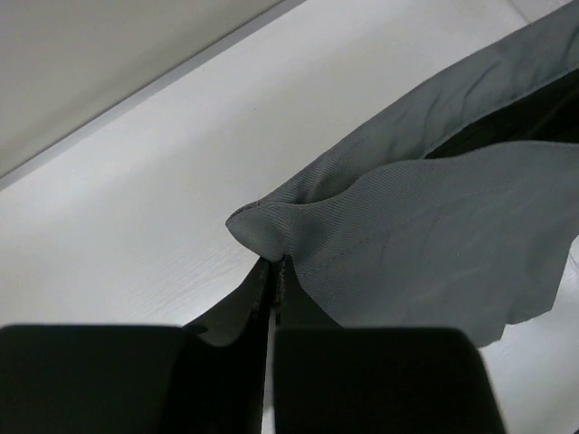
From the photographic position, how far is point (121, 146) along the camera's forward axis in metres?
0.50

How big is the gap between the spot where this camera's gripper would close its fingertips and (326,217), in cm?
2.8

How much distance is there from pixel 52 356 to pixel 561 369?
0.60m

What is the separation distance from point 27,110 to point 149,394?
525 mm

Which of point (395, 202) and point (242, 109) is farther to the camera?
point (242, 109)

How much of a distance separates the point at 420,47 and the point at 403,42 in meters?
0.03

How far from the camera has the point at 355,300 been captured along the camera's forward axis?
0.16 meters

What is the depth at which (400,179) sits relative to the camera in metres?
0.15

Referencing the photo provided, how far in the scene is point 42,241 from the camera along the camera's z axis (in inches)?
18.94

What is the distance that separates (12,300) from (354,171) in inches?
20.64

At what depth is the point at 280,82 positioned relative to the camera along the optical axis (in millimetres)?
523

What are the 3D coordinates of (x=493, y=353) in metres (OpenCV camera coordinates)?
(0.268, 0.174, 0.461)

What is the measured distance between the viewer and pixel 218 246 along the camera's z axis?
0.48m

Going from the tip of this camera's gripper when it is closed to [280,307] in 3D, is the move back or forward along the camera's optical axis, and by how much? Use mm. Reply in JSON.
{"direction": "back", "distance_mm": 59}

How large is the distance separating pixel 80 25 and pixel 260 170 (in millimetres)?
260

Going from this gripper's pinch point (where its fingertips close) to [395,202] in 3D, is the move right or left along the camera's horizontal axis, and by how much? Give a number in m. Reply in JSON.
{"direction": "right", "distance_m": 0.051}

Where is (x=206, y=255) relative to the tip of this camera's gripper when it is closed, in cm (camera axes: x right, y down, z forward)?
(-10.5, 3.1, 33.0)

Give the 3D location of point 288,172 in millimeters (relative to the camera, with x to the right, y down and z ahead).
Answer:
(-2, -67, 499)

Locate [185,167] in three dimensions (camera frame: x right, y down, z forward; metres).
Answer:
(-0.146, -0.074, 0.499)

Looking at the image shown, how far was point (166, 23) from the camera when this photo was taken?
1.466 feet

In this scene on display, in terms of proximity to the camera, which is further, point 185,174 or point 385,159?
point 185,174

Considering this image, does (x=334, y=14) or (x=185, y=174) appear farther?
(x=334, y=14)

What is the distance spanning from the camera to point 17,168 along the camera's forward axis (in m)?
0.50

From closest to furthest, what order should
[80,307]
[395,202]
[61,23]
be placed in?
[395,202] → [61,23] → [80,307]

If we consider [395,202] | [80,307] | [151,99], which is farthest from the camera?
[151,99]

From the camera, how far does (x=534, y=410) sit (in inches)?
17.74

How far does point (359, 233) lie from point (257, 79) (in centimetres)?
43.7
